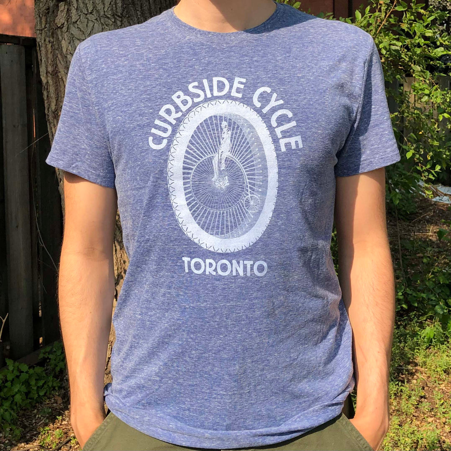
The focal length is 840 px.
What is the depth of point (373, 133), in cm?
130.0
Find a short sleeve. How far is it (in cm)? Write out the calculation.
Position in the image: (80, 132)
Endpoints: (77, 46), (90, 181)
Span in the image = √((90 - 77)² + (181 - 46)²) = 136 px
Real span ≈ 21.0 cm
Depth = focal length · real span / span in the image = 840 · 21.0 / 136 = 129.7 cm
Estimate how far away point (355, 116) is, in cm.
128.5
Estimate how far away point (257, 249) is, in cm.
122.4
